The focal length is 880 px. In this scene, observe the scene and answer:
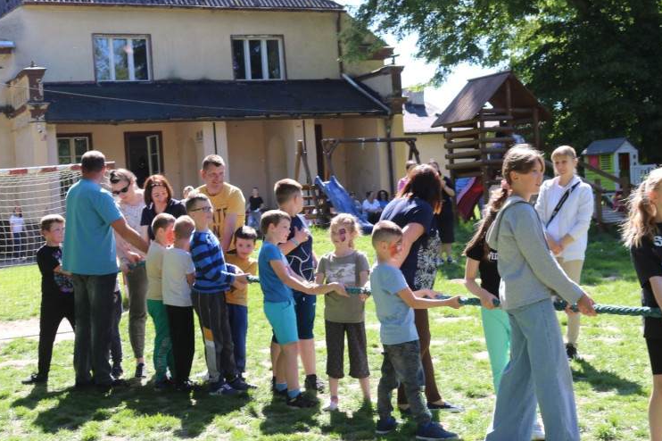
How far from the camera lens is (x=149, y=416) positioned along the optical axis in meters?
6.82

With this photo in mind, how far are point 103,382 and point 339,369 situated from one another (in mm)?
2443

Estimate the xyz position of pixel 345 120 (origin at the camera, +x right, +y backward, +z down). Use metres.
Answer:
(0.51, -30.93, -3.51)

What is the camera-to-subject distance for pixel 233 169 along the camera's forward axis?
99.2 ft

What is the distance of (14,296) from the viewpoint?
15.3 meters

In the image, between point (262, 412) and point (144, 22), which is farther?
point (144, 22)

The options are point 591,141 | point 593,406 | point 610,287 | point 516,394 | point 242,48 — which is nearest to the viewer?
point 516,394

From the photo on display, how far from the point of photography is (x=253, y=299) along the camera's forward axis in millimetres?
12589

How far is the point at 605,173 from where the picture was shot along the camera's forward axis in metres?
17.0

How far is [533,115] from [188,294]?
40.9 feet

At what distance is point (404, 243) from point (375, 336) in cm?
378

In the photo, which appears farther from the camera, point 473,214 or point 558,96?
point 558,96

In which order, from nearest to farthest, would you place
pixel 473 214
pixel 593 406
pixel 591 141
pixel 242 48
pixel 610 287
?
pixel 593 406, pixel 610 287, pixel 473 214, pixel 591 141, pixel 242 48

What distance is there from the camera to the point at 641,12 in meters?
24.7

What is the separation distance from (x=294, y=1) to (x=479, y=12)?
712cm

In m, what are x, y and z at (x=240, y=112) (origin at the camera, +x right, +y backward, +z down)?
(-2.82, -27.56, -3.38)

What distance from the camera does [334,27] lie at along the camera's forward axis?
3094 cm

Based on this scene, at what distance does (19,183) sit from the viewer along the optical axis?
81.2ft

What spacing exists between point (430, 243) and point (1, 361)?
5686 mm

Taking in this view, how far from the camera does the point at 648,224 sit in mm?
4667

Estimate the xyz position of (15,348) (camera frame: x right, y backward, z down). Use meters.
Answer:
(-3.71, -10.32, 1.51)

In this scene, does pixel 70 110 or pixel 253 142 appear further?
pixel 253 142

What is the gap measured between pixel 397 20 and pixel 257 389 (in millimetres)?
20480
